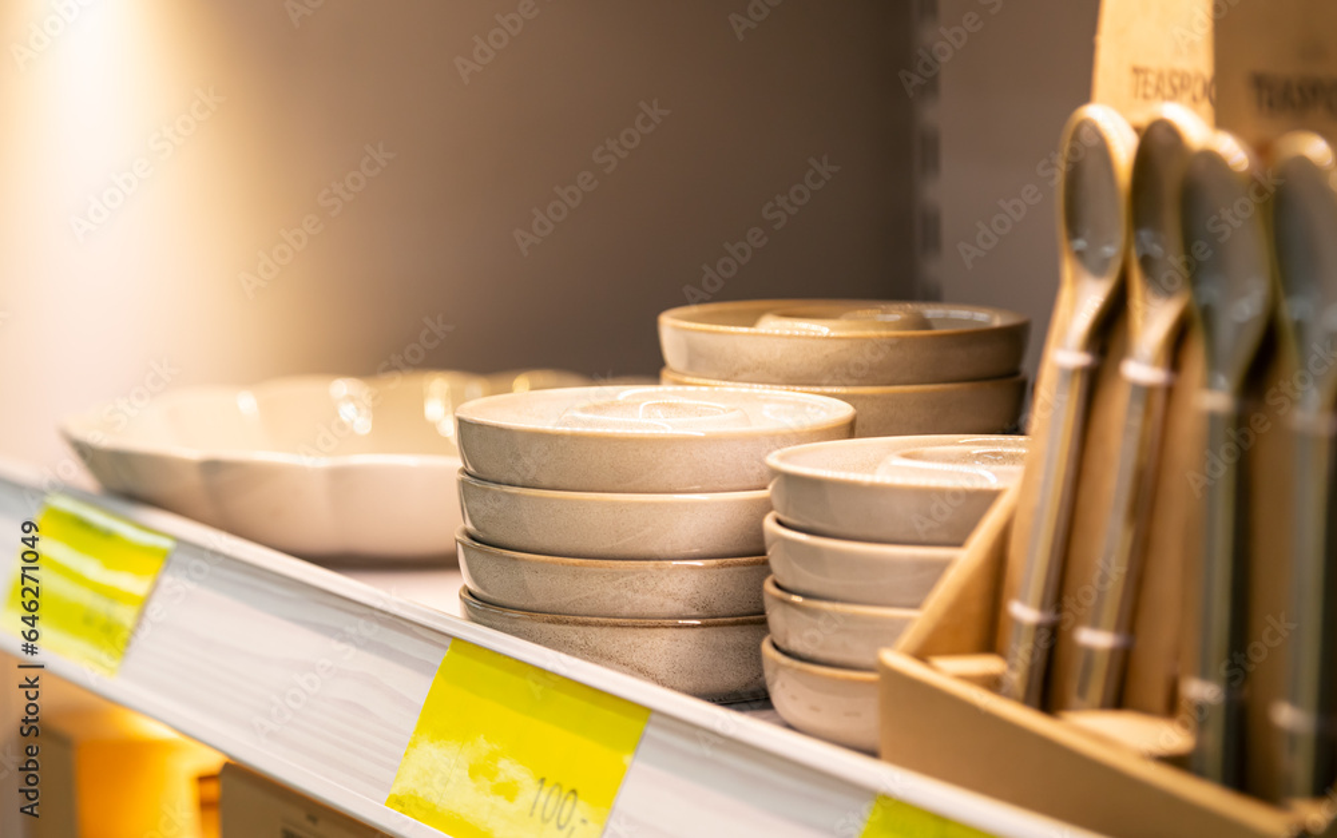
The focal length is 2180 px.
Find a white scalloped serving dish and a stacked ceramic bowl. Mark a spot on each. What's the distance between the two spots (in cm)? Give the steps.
White scalloped serving dish: pixel (297, 460), depth ≈ 81.0 cm
Stacked ceramic bowl: pixel (630, 523), depth ≈ 65.1 cm
Gap in the image plane ≈ 12.7 cm
Depth gap = 81.0 − 65.1 = 15.9 cm
Total distance = √(gap in the image plane² + depth gap²) = √(12.7² + 15.9²) = 20.3 cm
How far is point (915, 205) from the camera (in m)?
1.070
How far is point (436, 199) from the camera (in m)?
1.046
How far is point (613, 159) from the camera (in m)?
1.061
